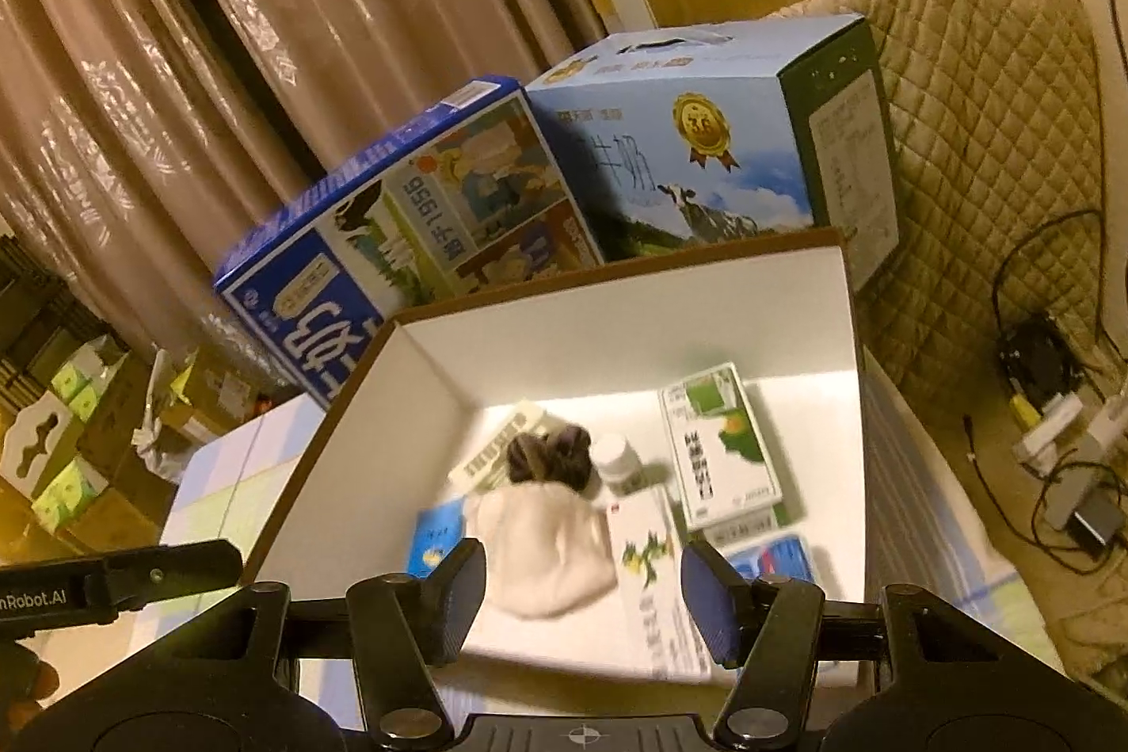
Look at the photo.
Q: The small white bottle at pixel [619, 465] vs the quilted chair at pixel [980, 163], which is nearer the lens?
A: small white bottle
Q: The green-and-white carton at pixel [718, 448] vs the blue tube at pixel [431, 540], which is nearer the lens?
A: green-and-white carton
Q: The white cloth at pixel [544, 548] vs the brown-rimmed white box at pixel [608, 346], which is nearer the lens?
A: white cloth
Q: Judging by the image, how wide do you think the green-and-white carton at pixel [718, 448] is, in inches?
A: 2.2
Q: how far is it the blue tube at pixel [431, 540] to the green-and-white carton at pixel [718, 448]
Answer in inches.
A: 8.9
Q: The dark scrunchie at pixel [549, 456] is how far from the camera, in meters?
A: 0.383
